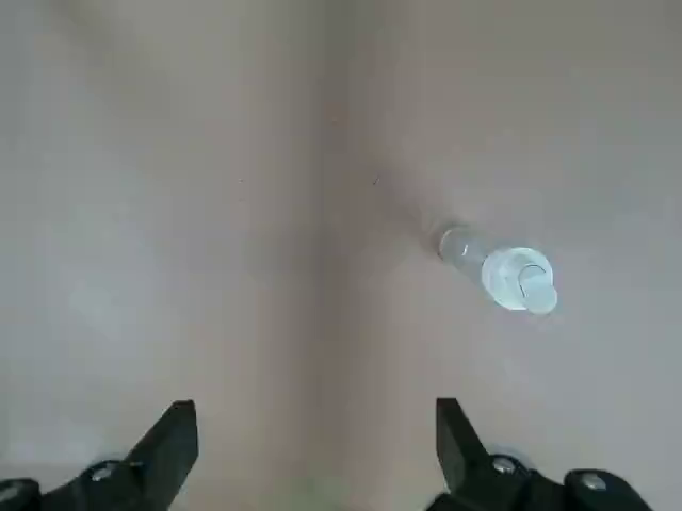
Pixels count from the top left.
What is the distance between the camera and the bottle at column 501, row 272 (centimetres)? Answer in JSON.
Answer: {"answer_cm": 38.8}
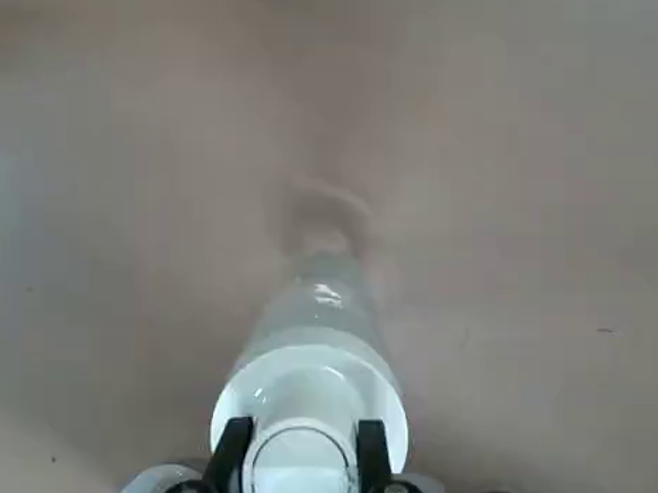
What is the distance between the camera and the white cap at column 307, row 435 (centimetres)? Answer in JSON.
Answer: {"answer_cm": 13.6}
